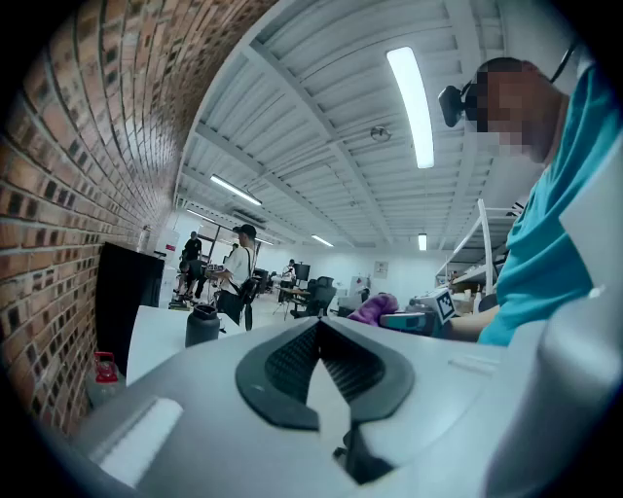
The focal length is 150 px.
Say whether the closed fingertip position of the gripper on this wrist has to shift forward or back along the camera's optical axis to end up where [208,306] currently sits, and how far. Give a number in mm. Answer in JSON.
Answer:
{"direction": "forward", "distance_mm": 396}

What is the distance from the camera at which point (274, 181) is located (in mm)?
2725

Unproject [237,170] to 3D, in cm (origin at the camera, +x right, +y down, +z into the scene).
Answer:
(-163.1, -157.9, 266.4)

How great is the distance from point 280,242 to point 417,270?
4.699 meters

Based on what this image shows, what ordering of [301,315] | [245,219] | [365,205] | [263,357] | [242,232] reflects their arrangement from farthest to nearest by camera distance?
[245,219], [365,205], [301,315], [242,232], [263,357]

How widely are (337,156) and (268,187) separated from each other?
75.57 inches

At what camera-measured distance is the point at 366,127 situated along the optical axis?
1459 millimetres

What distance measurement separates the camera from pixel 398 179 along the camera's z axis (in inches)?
85.29

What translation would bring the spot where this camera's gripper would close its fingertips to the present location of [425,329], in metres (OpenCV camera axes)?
(0.208, 0.109, 0.116)

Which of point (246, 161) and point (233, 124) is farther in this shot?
point (246, 161)

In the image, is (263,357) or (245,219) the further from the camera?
(245,219)

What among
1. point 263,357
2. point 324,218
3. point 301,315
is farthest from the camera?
point 324,218

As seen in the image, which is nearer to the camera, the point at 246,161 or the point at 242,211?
the point at 246,161

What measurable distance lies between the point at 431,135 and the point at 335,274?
4.236m

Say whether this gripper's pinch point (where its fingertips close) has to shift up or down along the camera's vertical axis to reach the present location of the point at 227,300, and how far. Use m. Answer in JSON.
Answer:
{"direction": "down", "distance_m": 0.496}

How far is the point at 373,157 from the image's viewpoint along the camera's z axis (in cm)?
187.8

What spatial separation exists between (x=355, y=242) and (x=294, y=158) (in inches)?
135.68

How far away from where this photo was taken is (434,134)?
1.226m

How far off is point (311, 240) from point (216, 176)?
11.285ft

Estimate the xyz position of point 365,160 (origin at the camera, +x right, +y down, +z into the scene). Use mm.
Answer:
(757, -1293, 1985)

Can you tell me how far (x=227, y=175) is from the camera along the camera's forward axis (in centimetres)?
286.4

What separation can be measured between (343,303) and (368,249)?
195.5 centimetres

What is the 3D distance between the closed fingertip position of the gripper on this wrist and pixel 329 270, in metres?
4.746

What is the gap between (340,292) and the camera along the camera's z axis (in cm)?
417.6

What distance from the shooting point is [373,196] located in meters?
2.723

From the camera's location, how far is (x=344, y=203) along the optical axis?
327.4 centimetres

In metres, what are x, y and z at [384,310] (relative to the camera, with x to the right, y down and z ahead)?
(0.141, 0.131, 0.269)
